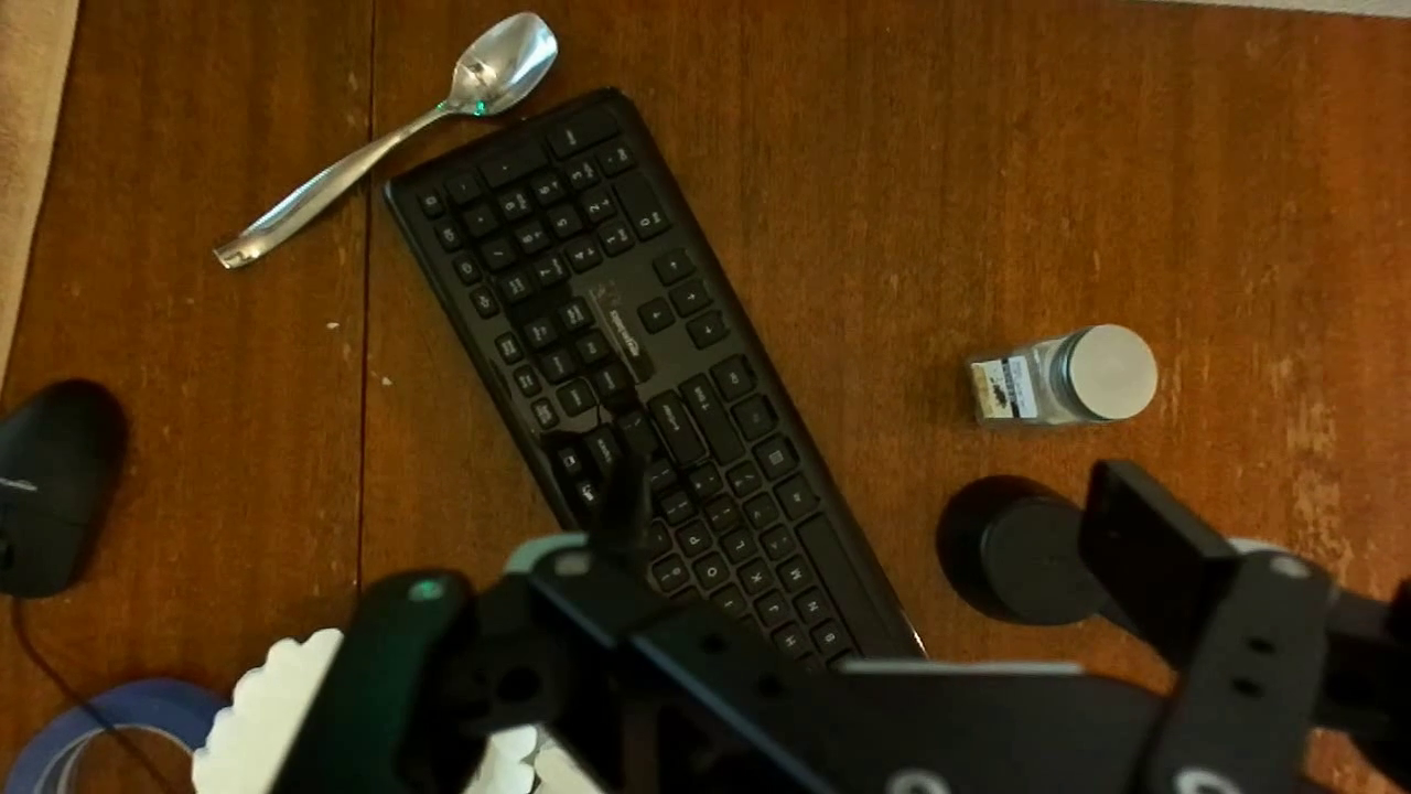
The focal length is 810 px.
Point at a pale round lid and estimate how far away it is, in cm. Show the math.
Position in the image: (1109, 362)
Edges: (1112, 324), (1112, 419)
Apparent size = 419 - 324 = 95 px
Actual size ≈ 4.1 cm
Distance = focal length * actual size / apparent size = 810 * 4.1 / 95 = 35.0 cm
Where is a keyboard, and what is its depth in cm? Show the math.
Position in the image: (556, 238)
Edges: (536, 480), (766, 357)
Apparent size = sqrt((766 - 536)^2 + (480 - 357)^2) = 261 px
Actual size ≈ 13.6 cm
Distance = focal length * actual size / apparent size = 810 * 13.6 / 261 = 42.2 cm
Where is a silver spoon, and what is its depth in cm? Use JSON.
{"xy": [502, 67], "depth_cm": 42.1}
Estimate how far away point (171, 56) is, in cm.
41.8
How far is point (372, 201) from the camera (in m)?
0.425
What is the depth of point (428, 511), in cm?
42.2
